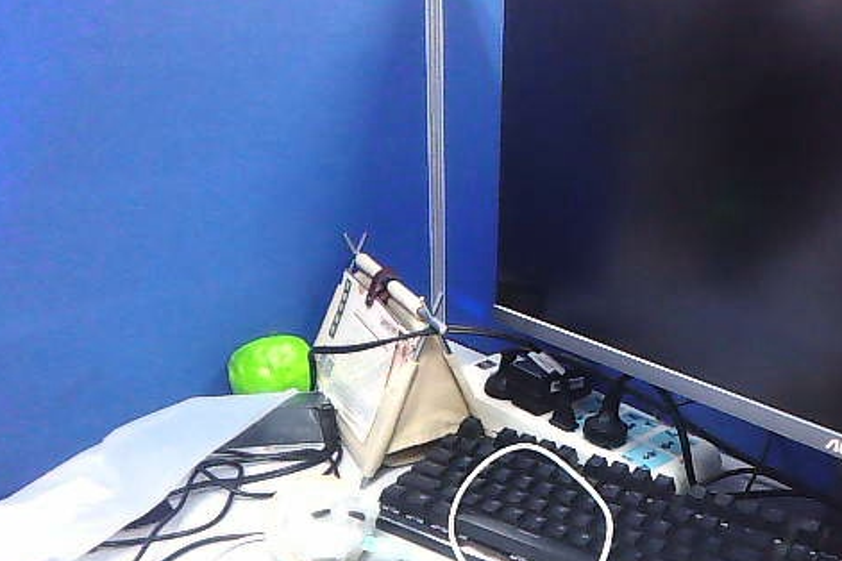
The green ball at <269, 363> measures 7.3 cm across.
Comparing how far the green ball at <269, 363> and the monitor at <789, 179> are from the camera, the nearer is the monitor.
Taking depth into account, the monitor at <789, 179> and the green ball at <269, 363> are 48.1 cm apart.
